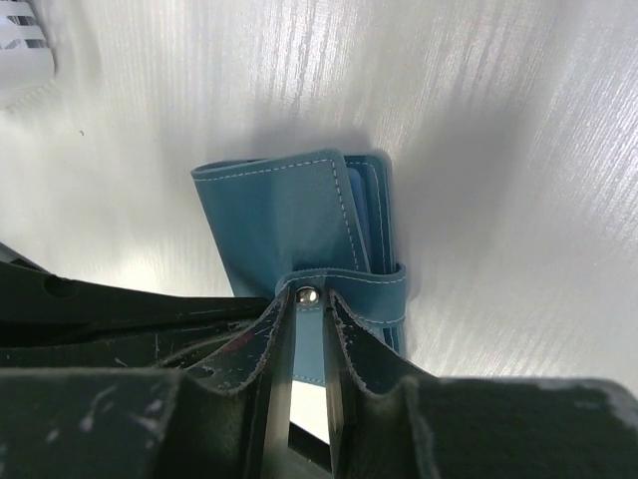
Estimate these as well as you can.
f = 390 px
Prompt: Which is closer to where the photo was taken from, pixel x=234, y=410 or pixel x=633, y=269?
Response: pixel x=234, y=410

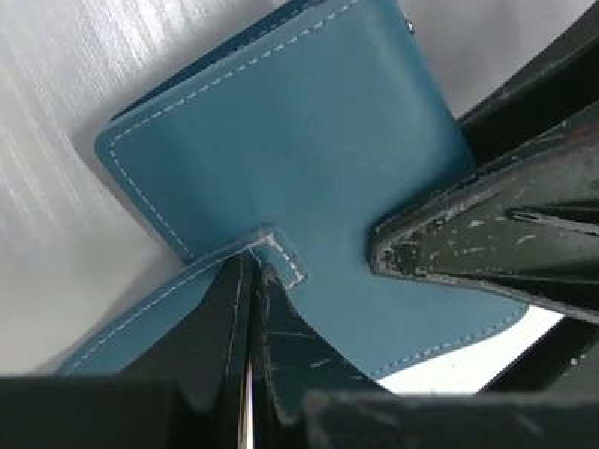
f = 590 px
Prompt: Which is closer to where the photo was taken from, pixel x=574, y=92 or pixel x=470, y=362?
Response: pixel x=574, y=92

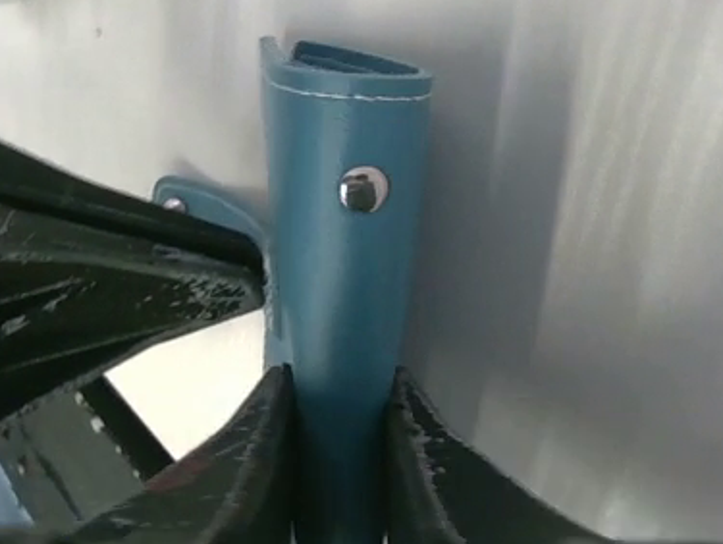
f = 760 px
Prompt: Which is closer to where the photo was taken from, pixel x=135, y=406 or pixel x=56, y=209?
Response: pixel x=56, y=209

